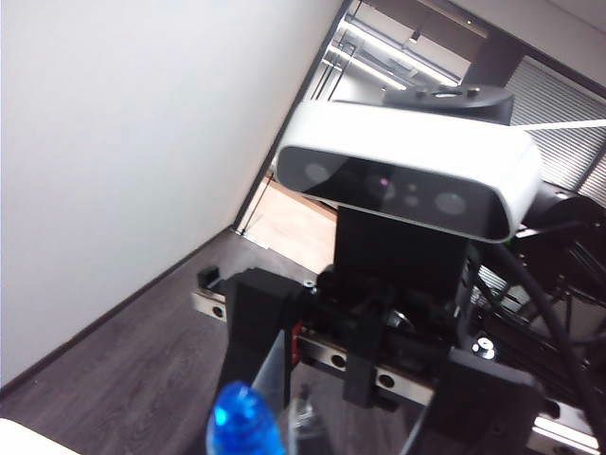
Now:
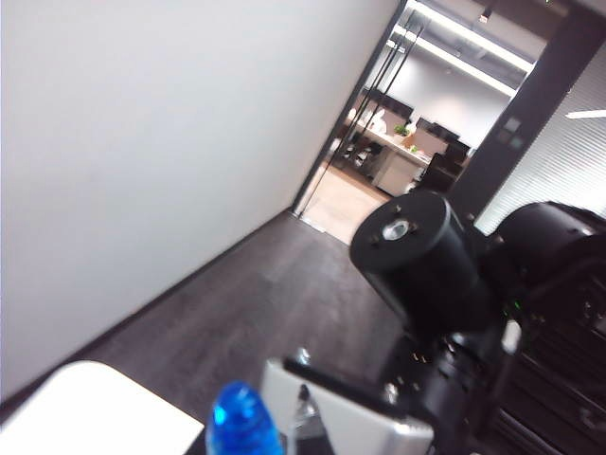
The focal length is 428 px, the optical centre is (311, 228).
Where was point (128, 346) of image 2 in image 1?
[52, 385]
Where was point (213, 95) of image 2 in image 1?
[138, 113]
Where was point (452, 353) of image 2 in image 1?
moved
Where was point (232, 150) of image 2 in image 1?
[163, 169]
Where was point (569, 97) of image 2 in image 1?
hidden
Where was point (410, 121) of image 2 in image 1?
hidden
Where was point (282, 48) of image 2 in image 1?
[212, 66]
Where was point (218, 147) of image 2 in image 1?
[147, 167]
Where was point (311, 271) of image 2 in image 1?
hidden
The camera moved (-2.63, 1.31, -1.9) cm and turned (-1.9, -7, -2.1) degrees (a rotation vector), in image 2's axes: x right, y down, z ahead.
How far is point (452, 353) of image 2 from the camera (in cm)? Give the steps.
Match in image 1: it moved, so can't triangulate
Depth ≈ 23.8 cm
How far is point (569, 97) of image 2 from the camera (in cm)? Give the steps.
Match in image 1: hidden, so can't triangulate
Depth ≈ 177.0 cm
